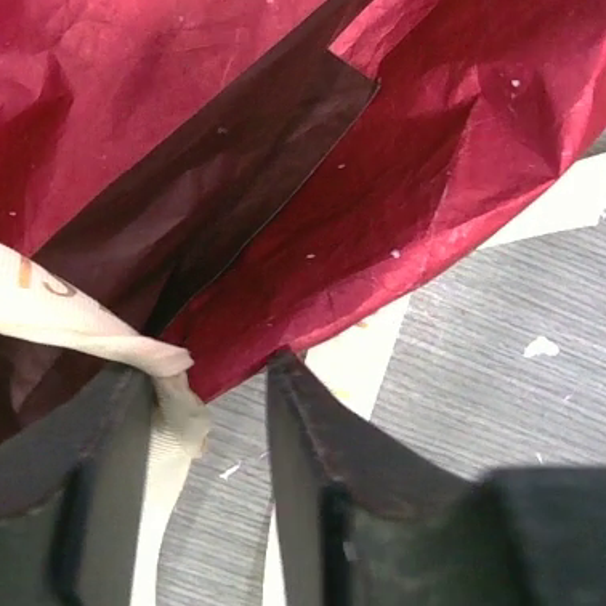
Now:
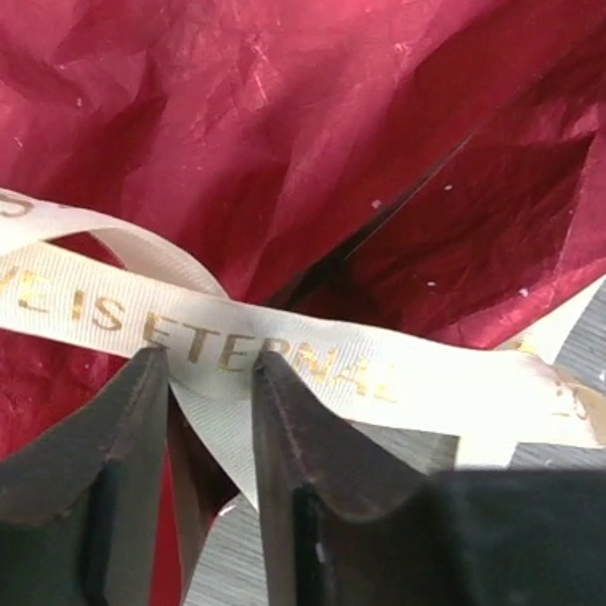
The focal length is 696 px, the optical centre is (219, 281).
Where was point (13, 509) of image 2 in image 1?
on the gripper
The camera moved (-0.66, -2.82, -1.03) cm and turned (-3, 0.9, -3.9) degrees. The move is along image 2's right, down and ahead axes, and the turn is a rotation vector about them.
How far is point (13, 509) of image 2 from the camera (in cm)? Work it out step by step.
In image 1: it moves with the camera, so can't triangulate
Estimated depth ~ 6.7 cm
